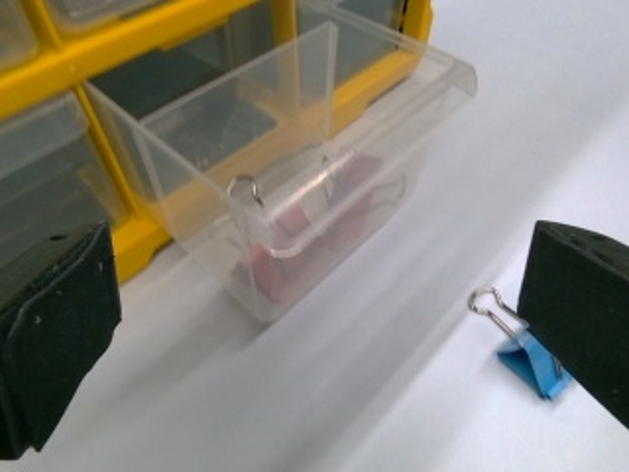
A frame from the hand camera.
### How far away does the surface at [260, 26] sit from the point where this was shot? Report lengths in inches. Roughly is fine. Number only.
9

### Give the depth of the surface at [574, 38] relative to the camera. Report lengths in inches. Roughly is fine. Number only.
15

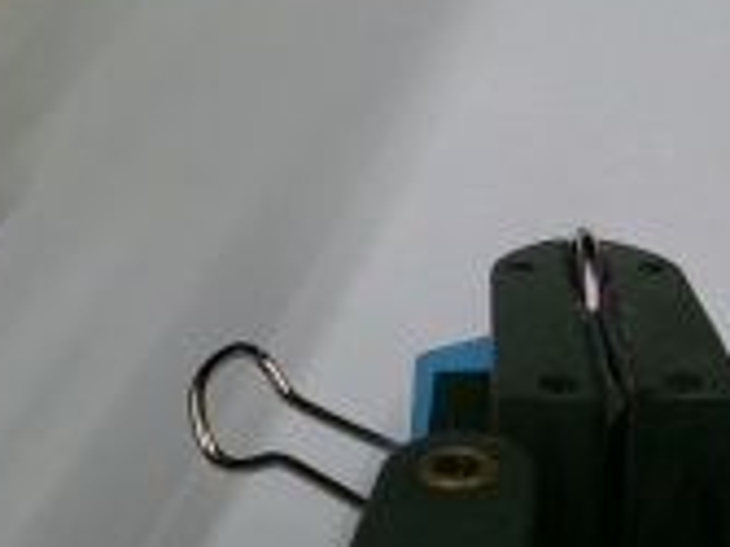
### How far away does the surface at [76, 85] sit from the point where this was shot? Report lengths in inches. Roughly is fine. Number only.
8

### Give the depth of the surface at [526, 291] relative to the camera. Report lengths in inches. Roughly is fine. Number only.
4

